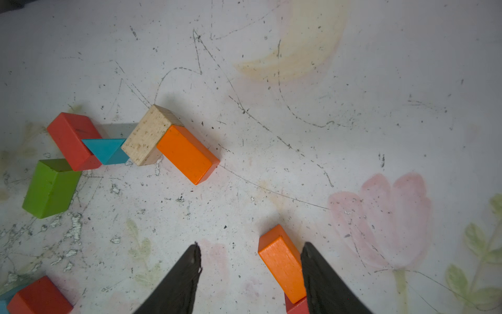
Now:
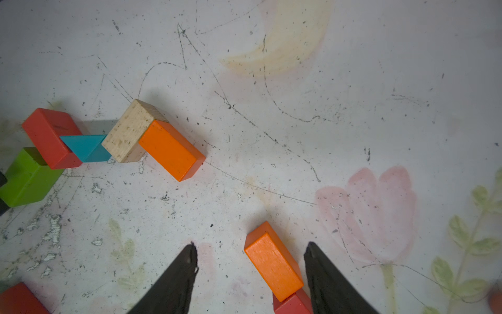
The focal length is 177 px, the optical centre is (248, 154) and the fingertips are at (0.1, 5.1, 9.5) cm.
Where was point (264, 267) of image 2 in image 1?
[278, 269]
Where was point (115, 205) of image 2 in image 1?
[132, 206]
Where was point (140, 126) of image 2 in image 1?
[158, 131]
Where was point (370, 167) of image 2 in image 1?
[384, 173]
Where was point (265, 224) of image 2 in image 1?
[277, 227]
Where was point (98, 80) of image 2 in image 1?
[116, 84]
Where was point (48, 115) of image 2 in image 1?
[70, 119]
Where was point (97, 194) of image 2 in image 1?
[115, 194]
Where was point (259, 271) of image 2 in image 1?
[272, 273]
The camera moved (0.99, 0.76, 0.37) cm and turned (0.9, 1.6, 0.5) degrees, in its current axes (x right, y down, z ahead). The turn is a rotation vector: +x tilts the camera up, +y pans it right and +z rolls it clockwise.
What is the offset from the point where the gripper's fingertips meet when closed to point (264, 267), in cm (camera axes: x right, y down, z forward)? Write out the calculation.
Same point in image 1: (278, 269)
Lens distortion: small
Corrected for the turn = (278, 269) rotated by (-0.9, -1.6, -0.5) degrees = (274, 272)
Disparity in x = 274 − 264 = 10 px
Pixels from centre = 274 − 248 = 26 px
Depth = (focal length × move right − pixels from centre × move ahead) ÷ disparity = (177 × 0.99 − 26 × 0.37) ÷ 10 = (175.23 − 9.62) ÷ 10 = 165.61 ÷ 10 = 16.6 cm
Right of the camera ≈ 1.5 cm
Down from the camera ≈ 9.9 cm
From the fingertips = (right, down, depth) − fingertips = (1.5, 9.9, 16.6) − (0.1, 5.1, 9.5) = (1.4, 4.8, 7.1) cm
Would closing now pinch that exact spot? no
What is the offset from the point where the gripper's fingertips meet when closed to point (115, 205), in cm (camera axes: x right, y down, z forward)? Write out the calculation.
Same point in image 1: (132, 206)
Lens distortion: small
Corrected for the turn = (132, 206) rotated by (-0.9, -1.6, -0.5) degrees = (125, 211)
Disparity in x = 125 − 115 = 10 px
Pixels from centre = 125 − 248 = -123 px
Depth = (focal length × move right − pixels from centre × move ahead) ÷ disparity = (177 × 0.99 − (-123) × 0.37) ÷ 10 = (175.23 − (-45.51)) ÷ 10 = 220.74 ÷ 10 = 22.1 cm
Right of the camera ≈ -16.7 cm
Down from the camera ≈ 6.0 cm
From the fingertips = (right, down, depth) − fingertips = (-16.7, 6.0, 22.1) − (0.1, 5.1, 9.5) = (-16.8, 0.9, 12.6) cm
Would closing now pinch that exact spot? no
